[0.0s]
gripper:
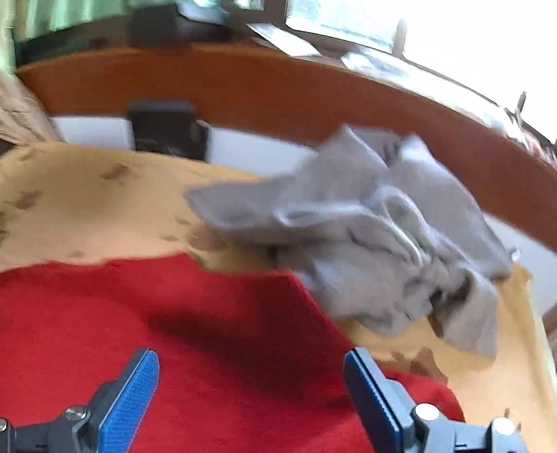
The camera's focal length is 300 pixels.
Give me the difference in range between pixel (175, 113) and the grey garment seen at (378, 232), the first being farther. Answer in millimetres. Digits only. 151
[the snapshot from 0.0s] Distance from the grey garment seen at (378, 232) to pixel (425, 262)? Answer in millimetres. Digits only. 52
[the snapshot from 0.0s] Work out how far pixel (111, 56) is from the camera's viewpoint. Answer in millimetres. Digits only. 330
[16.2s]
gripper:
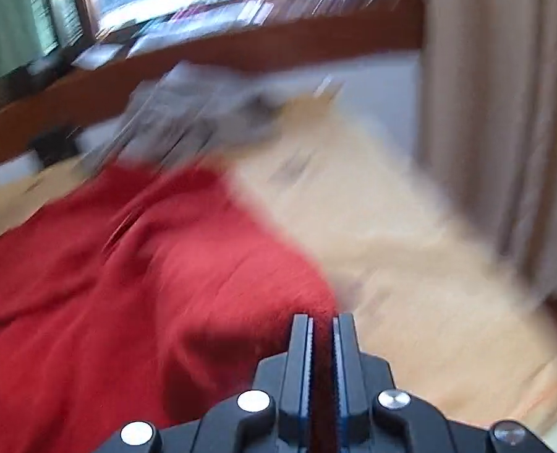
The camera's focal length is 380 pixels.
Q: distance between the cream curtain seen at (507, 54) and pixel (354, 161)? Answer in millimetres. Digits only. 385
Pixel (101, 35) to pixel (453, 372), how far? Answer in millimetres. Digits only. 855
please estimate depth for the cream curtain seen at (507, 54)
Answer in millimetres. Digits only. 534
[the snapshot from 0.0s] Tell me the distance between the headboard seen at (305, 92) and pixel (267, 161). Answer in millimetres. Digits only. 112
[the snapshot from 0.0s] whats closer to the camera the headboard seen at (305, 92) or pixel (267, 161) headboard seen at (305, 92)
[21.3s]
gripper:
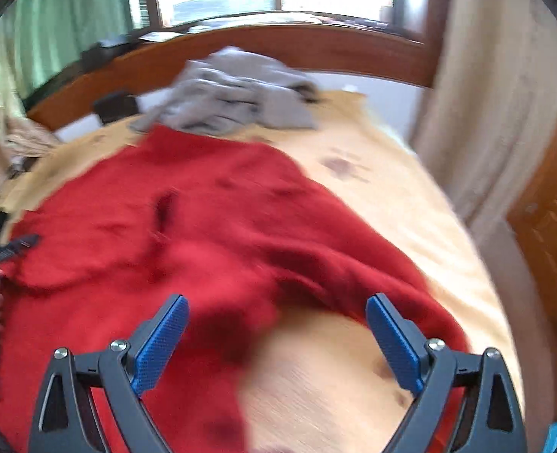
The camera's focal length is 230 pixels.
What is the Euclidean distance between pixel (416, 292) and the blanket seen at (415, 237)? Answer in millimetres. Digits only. 92
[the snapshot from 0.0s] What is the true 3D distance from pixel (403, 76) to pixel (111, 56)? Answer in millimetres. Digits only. 392
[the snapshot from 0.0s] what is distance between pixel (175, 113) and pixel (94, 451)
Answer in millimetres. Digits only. 381
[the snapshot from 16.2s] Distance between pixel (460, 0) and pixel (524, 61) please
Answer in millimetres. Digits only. 168
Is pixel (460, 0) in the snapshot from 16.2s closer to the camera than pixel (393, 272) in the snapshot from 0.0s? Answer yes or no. no
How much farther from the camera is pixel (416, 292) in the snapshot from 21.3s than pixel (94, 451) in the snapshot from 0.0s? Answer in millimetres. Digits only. 83
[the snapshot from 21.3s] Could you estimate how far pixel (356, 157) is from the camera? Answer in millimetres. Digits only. 286
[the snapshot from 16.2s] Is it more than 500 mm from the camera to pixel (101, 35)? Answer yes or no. yes
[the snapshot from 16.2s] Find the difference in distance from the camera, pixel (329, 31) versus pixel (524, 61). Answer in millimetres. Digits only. 119
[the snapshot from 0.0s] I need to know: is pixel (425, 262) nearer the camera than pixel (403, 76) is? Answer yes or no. yes
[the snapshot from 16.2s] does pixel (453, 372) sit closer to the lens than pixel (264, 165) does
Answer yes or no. yes
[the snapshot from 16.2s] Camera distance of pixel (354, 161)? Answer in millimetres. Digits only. 466
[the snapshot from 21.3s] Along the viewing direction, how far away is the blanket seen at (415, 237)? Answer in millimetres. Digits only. 202
